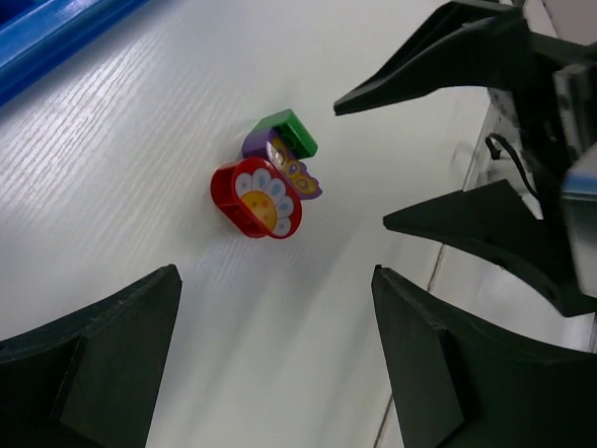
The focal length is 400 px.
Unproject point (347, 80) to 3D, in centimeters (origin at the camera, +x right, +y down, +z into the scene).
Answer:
(4.4, -12.9, 35.8)

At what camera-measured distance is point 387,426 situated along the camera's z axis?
38.5cm

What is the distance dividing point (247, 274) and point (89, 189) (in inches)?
4.77

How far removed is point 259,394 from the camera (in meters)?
0.300

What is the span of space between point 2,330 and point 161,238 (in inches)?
3.77

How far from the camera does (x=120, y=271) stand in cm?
23.8

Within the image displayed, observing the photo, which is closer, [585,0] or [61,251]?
[61,251]

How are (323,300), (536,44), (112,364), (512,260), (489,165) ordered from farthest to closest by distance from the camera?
(489,165) > (323,300) > (512,260) > (536,44) > (112,364)

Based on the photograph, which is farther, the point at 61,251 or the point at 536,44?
the point at 61,251

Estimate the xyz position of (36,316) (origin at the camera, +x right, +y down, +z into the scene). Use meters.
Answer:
(-0.142, 0.050, 0.211)

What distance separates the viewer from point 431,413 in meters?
0.090

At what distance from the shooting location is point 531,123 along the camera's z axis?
18.0cm

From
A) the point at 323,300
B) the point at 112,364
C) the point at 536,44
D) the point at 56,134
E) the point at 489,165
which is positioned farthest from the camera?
the point at 489,165

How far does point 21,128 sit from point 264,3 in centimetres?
19.4

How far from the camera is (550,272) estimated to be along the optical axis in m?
0.173

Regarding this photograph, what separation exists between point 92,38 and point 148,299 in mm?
182

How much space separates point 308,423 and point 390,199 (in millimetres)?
218

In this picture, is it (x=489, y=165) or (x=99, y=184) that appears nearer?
(x=99, y=184)

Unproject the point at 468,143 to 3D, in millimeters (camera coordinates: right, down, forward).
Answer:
(208, -98, 486)

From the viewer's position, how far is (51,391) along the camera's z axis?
0.230 feet

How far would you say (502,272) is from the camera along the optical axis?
53.0cm

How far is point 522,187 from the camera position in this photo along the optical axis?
18.05 inches

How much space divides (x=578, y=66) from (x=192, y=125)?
0.697 feet
